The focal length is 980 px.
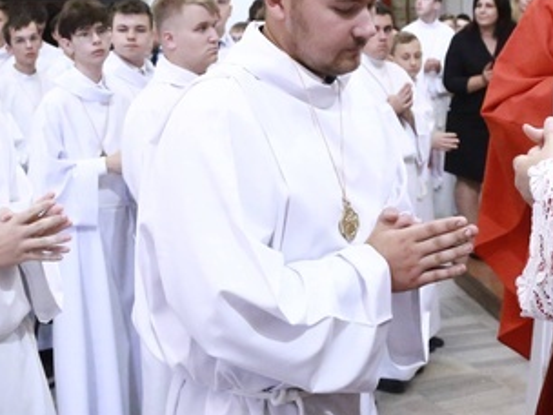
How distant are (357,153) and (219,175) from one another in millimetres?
392

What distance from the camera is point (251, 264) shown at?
1.75 metres

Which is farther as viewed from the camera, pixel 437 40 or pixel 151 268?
pixel 437 40

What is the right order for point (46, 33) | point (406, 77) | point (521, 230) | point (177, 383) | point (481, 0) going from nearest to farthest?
point (177, 383) → point (521, 230) → point (406, 77) → point (481, 0) → point (46, 33)

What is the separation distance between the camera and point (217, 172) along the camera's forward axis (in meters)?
1.79

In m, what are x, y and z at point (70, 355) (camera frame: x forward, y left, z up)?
(4.14, 0.88, -0.63)

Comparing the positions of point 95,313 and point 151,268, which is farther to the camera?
point 95,313

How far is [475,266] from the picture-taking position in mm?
7263

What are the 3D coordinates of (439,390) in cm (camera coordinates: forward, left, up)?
(501, -81, -91)

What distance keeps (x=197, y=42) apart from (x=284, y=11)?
1.96m

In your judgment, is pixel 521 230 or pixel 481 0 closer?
pixel 521 230

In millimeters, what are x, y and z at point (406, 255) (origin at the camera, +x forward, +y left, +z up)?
(1839, -240, -88)

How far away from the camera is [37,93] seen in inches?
238

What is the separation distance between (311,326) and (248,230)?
0.21 meters

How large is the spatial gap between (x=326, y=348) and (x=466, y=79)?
4947 millimetres

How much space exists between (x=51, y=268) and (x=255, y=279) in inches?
43.2

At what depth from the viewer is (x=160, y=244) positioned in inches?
72.5

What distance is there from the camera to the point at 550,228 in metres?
1.66

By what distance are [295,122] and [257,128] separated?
0.35 feet

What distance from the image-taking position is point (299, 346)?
1.76 meters

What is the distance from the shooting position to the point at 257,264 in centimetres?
175

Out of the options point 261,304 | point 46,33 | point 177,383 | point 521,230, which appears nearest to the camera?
point 261,304

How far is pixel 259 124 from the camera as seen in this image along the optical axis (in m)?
1.90
